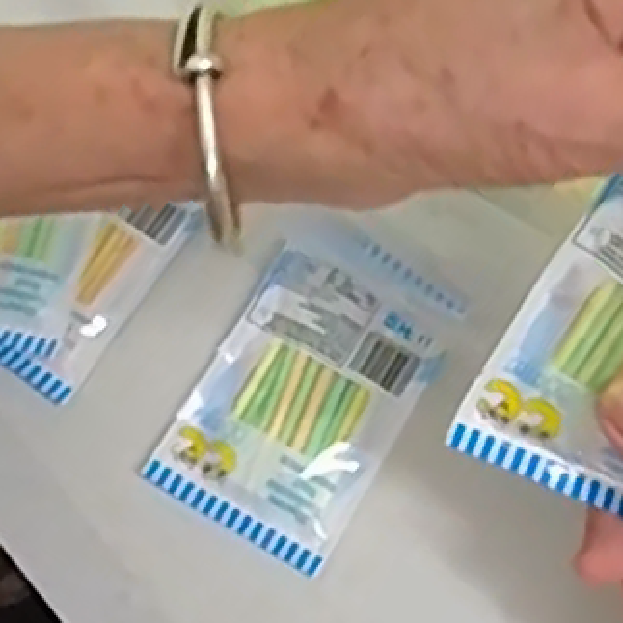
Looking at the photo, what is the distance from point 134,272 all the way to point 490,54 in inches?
8.08

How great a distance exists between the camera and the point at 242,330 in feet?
1.326

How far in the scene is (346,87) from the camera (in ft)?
0.770

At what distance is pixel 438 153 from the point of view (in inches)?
9.34

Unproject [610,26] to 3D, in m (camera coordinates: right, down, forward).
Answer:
(0.059, -0.056, 0.242)

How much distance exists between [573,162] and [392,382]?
16.7cm

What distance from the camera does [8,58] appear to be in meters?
0.256

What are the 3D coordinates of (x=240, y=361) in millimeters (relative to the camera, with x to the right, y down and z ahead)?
(-24, 17, 400)

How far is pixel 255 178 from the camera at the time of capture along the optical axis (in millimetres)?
255

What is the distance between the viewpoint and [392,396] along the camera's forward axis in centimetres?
39.4

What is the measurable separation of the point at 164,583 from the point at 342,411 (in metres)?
0.079

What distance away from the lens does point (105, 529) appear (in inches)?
14.90

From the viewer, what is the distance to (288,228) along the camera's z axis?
0.409 meters

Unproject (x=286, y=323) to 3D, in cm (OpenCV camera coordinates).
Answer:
(-0.8, 0.4, 40.2)

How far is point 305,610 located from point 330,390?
71mm

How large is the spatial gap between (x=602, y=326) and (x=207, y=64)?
12.1 cm

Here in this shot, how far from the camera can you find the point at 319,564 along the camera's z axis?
37.6 centimetres
